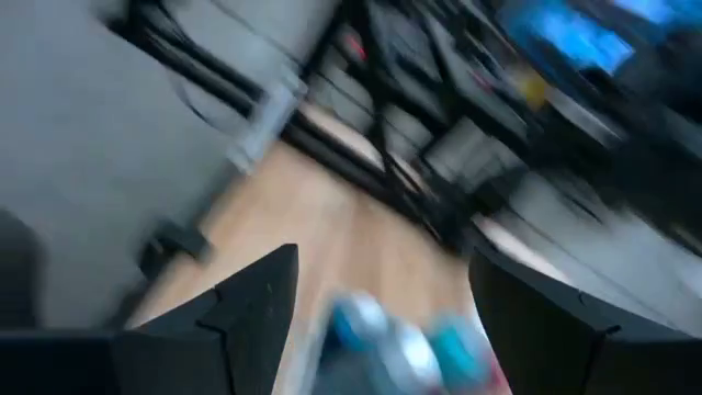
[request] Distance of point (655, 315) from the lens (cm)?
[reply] 365.5 cm.
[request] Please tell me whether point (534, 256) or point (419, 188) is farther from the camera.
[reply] Point (534, 256).
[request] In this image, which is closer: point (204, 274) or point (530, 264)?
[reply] Point (204, 274).
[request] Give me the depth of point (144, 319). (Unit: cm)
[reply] 30.2 cm.
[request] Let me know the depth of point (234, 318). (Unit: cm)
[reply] 6.3 cm.
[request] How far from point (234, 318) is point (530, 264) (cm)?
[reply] 85.3 cm.
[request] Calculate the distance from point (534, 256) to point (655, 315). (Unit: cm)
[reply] 404.6 cm.
